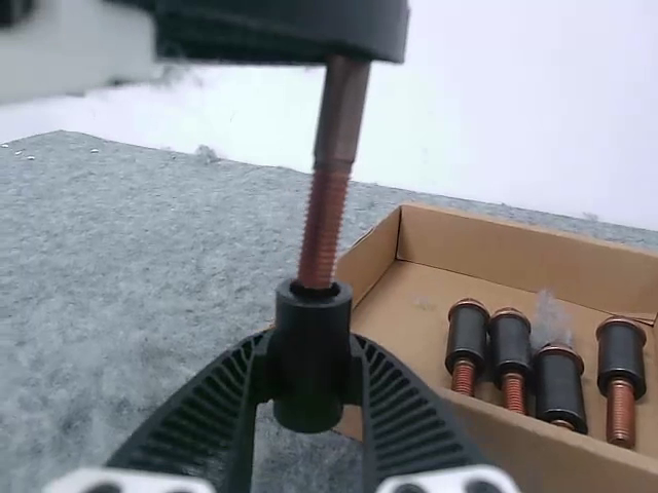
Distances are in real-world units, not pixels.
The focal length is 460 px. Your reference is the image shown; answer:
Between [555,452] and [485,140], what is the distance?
0.32 metres

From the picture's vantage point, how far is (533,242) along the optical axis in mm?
265

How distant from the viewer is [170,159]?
1.774 feet

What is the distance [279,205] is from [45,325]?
20.9 cm

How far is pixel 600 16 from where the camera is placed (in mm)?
335

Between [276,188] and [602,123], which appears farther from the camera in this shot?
[276,188]

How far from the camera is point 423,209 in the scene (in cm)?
28.5

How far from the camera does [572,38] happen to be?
34.9 cm

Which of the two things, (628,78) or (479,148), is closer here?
(628,78)

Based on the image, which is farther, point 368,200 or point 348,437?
point 368,200

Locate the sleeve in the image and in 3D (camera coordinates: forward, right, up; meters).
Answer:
(312, 320), at (0.103, -0.006, -0.016)

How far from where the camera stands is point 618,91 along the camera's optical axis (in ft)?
1.15

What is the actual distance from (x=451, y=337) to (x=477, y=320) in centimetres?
1.7

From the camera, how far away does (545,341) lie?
0.705 ft

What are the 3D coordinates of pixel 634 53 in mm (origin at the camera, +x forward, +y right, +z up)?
(336, 215, 141)

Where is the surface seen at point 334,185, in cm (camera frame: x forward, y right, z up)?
(9.9, -0.1, 1.3)

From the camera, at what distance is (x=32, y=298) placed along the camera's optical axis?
0.27m

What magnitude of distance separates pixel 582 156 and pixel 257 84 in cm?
31.5
